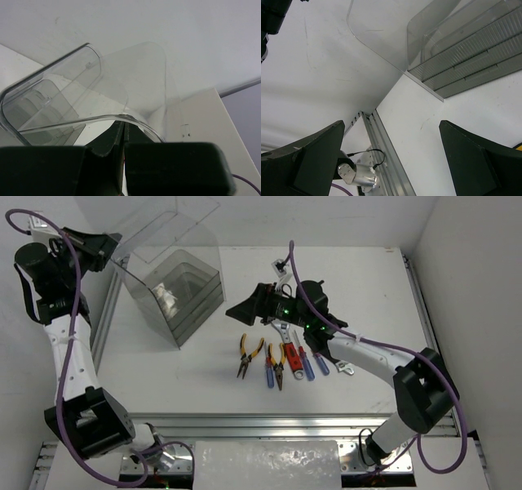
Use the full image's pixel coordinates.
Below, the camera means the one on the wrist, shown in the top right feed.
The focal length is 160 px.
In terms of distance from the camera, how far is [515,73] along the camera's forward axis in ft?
1.13

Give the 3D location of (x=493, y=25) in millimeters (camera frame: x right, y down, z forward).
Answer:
(157, -115, 250)

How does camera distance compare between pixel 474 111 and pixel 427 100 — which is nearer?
pixel 474 111

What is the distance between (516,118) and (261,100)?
2.734 feet

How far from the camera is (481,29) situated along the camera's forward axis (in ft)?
0.84

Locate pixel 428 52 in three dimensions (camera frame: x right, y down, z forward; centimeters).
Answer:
(10.2, -13.5, 46.4)

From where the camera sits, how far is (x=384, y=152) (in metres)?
0.55

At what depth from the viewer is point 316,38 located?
0.59 m

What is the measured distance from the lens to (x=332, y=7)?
56.1cm

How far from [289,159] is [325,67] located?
649 millimetres

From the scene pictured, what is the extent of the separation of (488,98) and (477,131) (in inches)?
3.14

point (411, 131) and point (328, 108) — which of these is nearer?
point (411, 131)

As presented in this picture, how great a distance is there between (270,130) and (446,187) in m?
0.77

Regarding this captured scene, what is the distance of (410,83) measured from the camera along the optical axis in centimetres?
60.1

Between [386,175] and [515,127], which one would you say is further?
[386,175]

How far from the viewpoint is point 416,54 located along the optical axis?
41.6cm

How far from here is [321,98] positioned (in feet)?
2.35
